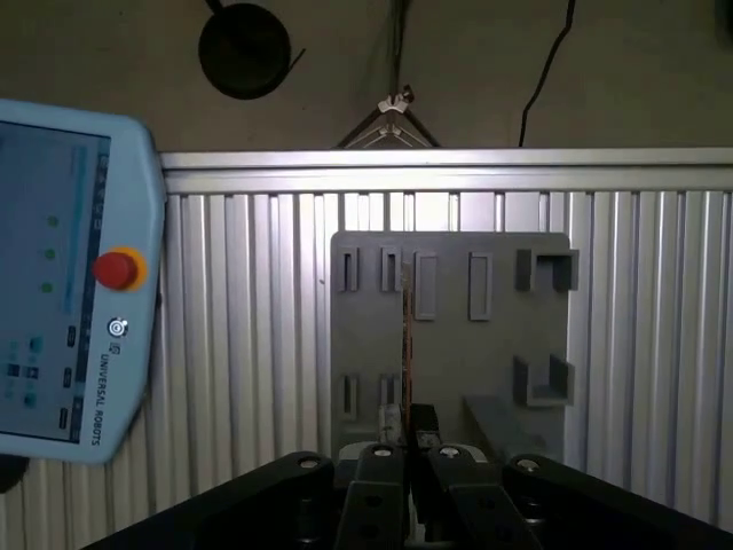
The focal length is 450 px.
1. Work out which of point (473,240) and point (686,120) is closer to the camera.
point (473,240)
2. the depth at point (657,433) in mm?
403
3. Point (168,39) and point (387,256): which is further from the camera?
point (168,39)
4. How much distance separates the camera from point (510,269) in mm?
388
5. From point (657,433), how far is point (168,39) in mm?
1384
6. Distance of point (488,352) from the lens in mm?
394
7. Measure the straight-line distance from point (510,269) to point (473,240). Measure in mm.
41
